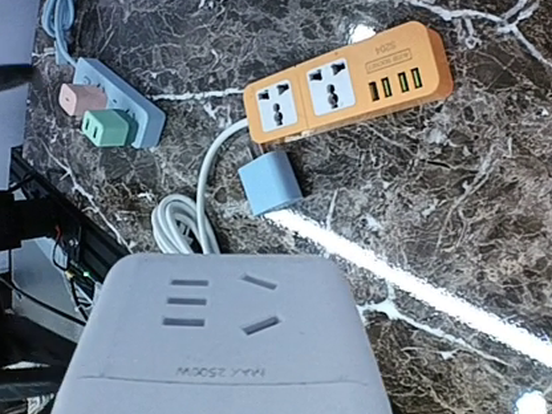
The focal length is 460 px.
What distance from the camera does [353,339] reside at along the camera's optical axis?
0.293 ft

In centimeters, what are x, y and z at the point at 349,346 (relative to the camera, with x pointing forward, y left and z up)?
(8.8, -1.5, -2.8)

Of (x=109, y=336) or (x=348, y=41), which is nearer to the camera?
(x=109, y=336)

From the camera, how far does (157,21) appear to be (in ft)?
1.497

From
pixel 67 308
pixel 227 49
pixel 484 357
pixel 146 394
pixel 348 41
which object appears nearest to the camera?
pixel 146 394

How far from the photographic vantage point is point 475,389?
0.299m

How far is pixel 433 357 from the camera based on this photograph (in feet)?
1.046

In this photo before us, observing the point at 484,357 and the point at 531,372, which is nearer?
the point at 531,372

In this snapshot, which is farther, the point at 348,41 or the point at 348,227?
the point at 348,227

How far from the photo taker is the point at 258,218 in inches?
15.99

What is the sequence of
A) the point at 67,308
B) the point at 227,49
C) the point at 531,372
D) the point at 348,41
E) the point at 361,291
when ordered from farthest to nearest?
the point at 67,308 > the point at 227,49 > the point at 361,291 > the point at 348,41 > the point at 531,372

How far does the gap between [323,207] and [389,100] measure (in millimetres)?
111

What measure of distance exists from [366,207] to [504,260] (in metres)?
0.111

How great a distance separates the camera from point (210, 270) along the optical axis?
10.4 centimetres

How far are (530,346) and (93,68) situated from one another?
0.526 meters

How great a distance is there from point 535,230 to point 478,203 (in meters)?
0.043

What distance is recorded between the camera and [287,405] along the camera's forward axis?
0.243 ft

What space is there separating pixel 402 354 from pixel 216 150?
243 millimetres

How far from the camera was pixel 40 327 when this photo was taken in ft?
0.541

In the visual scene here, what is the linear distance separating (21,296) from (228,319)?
0.892 metres

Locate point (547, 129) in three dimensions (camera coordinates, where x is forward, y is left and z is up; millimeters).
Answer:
(251, -173, 45)

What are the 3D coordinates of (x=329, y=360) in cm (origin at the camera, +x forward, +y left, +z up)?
(8.4, -1.1, -2.9)

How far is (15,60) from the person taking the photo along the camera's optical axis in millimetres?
697
